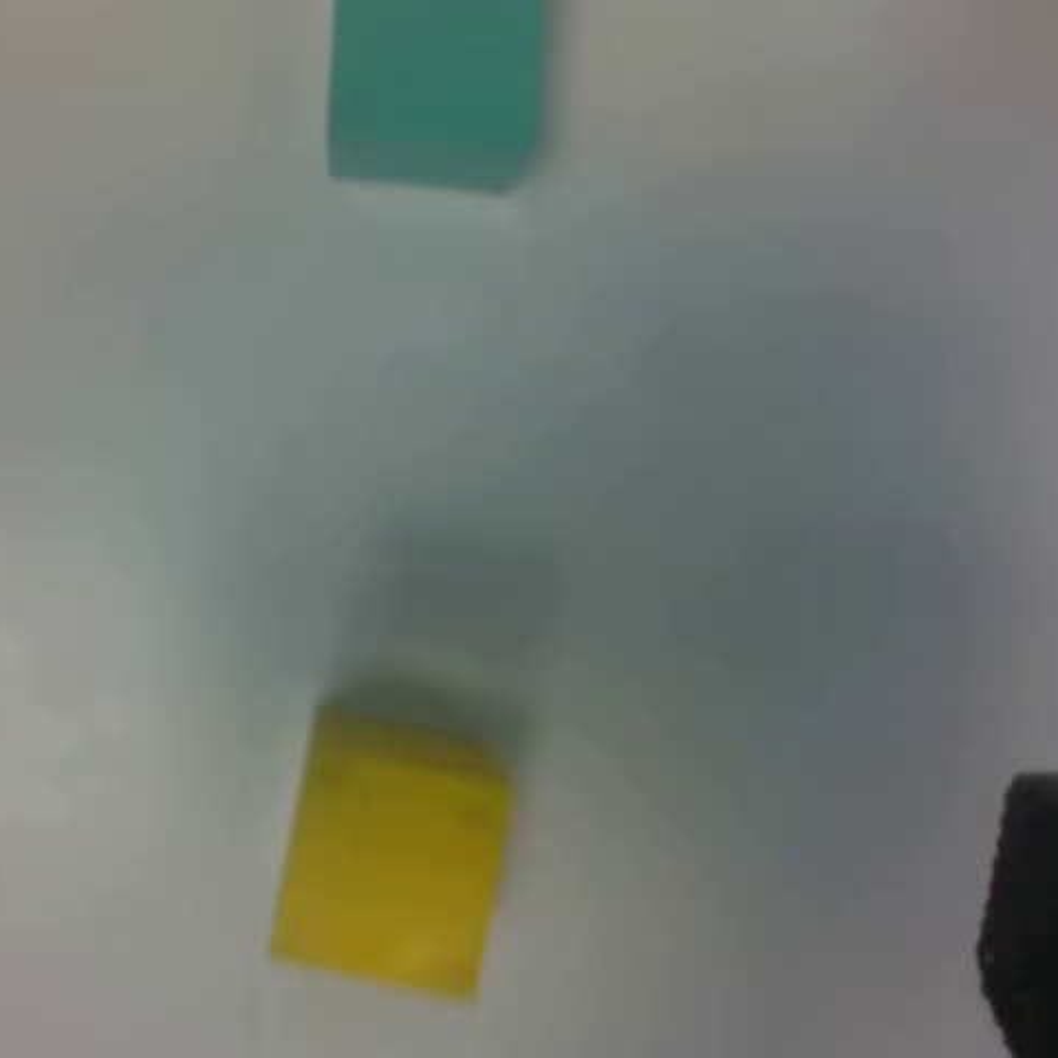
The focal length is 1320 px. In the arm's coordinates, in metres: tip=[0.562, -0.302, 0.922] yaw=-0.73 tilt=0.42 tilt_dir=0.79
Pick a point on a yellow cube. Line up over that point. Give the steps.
Yellow cube: at (404, 810)
Going straight down, the gripper lands at: (374, 702)
Offset right in the image ≈ 0.005 m
Offset up in the image ≈ -0.016 m
Image right, in the arm's axes = (cos(yaw), sin(yaw)) = (cos(-0.73), sin(-0.73)) = (0.745, -0.667)
Image up, in the arm's axes = (-sin(yaw), cos(yaw)) = (0.667, 0.745)
Move = offset right × image right + offset up × image up = 0.005 × (0.745, -0.667) + (-0.016) × (0.667, 0.745) = (-0.007, -0.015) m
Goal = tip + move = (0.562, -0.302) + (-0.007, -0.015) = (0.555, -0.317) m
Distance to move = √((-0.007)² + (-0.015)²) = 0.017 m
Already lined up (within 0.02 m)? 0.017 < 0.02, so yes
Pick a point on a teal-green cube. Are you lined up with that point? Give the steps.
Teal-green cube: at (437, 78)
Going straight down, the gripper lands at: (374, 702)
Offset right in the image ≈ 0.011 m
Offset up in the image ≈ 0.118 m
Image right, in the arm's axes = (cos(yaw), sin(yaw)) = (cos(-0.73), sin(-0.73)) = (0.745, -0.667)
Image up, in the arm's axes = (-sin(yaw), cos(yaw)) = (0.667, 0.745)
Move = offset right × image right + offset up × image up = 0.011 × (0.745, -0.667) + 0.118 × (0.667, 0.745) = (0.087, 0.081) m
Goal = tip + move = (0.562, -0.302) + (0.087, 0.081) = (0.649, -0.221) m
Distance to move = √(0.087² + 0.081²) = 0.119 m
Lined up (within 0.02 m)? 0.119 ≥ 0.02, so no
